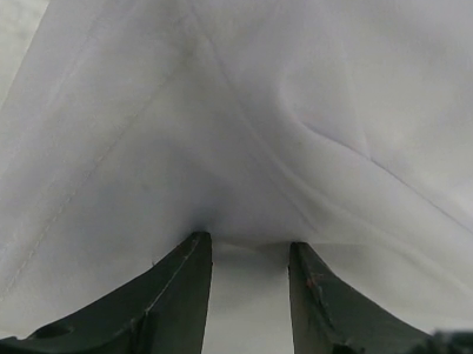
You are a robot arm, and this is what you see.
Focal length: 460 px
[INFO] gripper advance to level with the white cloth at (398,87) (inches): 1.0
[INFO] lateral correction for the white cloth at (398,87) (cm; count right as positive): 4.3
